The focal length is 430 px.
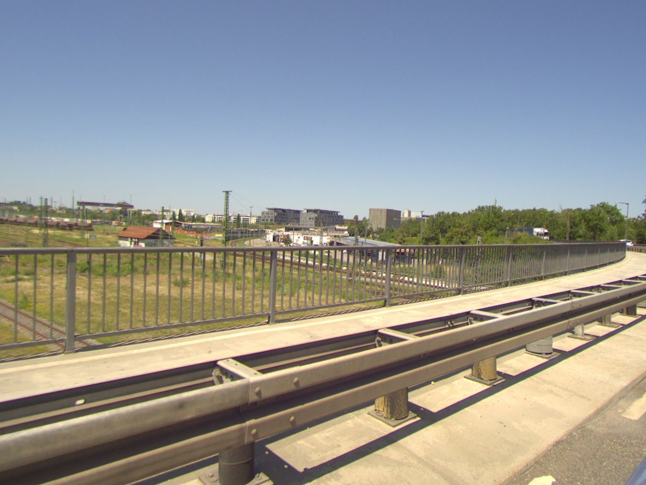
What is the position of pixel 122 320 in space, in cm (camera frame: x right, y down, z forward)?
(-1830, 683, 3939)

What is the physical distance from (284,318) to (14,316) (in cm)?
2609

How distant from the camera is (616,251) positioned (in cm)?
2030

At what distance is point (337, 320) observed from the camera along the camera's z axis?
1701 inches

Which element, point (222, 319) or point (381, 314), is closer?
point (222, 319)

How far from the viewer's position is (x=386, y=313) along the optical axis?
48477 mm

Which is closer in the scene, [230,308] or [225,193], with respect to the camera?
[230,308]

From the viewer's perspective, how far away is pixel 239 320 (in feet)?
137

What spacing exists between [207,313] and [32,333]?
15.1m

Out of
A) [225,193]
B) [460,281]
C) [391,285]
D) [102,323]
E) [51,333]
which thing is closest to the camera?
[391,285]

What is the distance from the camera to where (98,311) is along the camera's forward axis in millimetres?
42726

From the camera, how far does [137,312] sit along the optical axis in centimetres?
4386

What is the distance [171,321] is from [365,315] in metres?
19.8

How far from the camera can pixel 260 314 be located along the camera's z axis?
44755 mm

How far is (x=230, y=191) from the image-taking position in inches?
2760

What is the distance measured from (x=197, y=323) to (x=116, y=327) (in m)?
6.84

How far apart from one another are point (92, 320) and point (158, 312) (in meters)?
6.55

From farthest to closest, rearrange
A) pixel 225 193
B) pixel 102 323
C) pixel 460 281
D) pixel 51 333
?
pixel 225 193 > pixel 102 323 > pixel 51 333 > pixel 460 281

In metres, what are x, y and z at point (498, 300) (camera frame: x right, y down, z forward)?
(3.31, 1.05, 8.19)

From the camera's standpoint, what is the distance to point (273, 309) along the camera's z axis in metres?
47.8

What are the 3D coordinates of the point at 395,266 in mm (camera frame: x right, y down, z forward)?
(1238, 383, 7348)

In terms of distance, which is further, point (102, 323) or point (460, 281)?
point (102, 323)

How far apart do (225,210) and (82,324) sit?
114 feet
